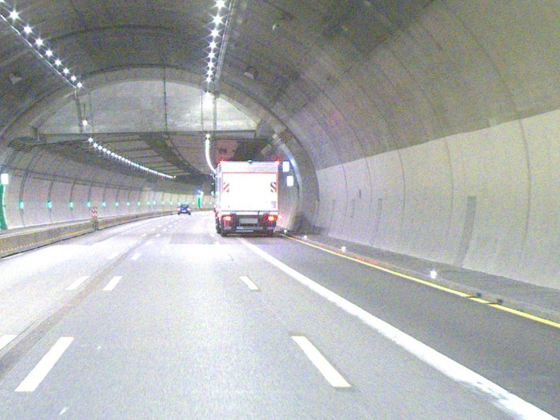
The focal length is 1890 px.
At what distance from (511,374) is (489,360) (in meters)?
1.35

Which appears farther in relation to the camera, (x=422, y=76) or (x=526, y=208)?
(x=422, y=76)

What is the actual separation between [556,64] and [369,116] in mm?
31587

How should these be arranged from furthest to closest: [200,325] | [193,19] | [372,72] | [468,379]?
[193,19] → [372,72] → [200,325] → [468,379]

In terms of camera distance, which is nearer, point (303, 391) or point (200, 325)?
point (303, 391)

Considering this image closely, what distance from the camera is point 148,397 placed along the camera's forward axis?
14.6 meters

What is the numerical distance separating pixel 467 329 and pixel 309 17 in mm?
30936

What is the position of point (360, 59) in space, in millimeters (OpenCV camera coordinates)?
(2273, -4230, 53770)

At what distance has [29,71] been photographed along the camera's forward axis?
7539 centimetres

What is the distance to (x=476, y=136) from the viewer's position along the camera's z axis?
1687 inches

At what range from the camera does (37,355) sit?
18.5m

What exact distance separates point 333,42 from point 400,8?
13342 millimetres

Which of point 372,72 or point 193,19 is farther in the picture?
point 193,19

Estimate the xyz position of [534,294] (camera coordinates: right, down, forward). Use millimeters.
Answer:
(4031, 1322, 30090)

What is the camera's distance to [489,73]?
125 ft

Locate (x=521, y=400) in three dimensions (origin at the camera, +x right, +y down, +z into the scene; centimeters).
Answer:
(188, 147, 1478)

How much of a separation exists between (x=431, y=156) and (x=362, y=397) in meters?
37.3

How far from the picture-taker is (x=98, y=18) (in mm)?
67126

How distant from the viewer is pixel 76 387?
15.3 m

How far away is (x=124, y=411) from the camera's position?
44.9 feet

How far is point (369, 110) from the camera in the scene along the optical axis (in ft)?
204

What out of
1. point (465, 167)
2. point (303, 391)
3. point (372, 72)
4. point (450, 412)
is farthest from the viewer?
point (372, 72)

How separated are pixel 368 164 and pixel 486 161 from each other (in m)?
29.3
